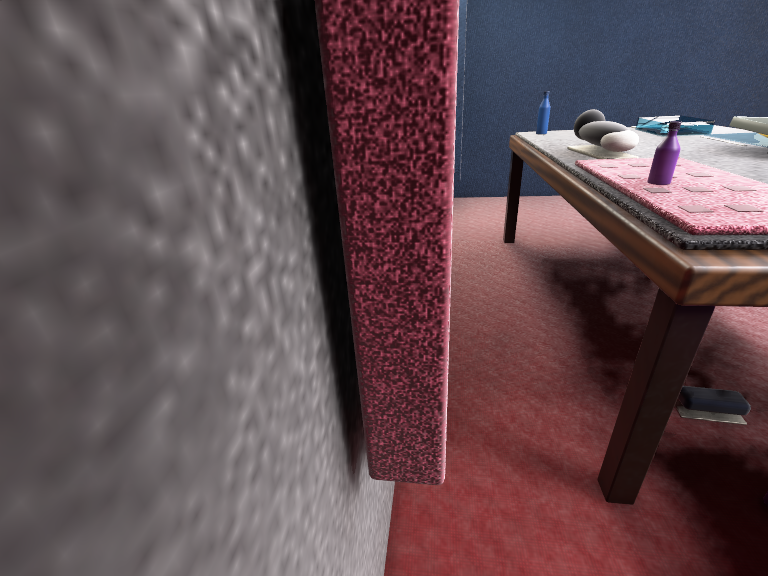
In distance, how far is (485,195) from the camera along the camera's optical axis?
372.0 cm

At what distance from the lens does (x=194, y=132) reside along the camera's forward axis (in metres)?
0.184

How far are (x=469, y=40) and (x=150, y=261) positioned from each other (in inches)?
146.22

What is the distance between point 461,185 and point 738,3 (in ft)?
7.759

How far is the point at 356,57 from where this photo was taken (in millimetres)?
269

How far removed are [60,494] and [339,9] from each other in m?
0.299

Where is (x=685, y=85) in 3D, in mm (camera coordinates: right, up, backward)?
(2472, 1661, -3090)

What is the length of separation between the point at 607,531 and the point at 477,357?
0.720m

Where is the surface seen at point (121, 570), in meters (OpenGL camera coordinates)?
(-0.101, -0.109, -0.145)

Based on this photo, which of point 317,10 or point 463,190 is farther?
point 463,190

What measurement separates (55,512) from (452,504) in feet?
3.540

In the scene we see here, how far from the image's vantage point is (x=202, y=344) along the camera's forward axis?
0.193m

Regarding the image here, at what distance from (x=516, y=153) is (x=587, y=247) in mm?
837

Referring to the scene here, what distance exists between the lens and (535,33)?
10.046ft

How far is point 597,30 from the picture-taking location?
3.000 meters

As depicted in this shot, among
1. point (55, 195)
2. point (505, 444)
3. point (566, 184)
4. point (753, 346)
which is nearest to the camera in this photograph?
point (55, 195)

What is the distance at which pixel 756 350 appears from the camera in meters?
1.503

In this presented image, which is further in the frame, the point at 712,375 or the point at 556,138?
the point at 556,138

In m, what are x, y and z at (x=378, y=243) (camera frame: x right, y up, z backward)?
(-0.005, 0.039, -0.334)

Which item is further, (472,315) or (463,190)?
(463,190)

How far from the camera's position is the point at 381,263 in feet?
1.124

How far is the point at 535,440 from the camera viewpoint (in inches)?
46.76

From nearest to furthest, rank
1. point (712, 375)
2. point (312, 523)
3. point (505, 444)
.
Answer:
1. point (312, 523)
2. point (505, 444)
3. point (712, 375)
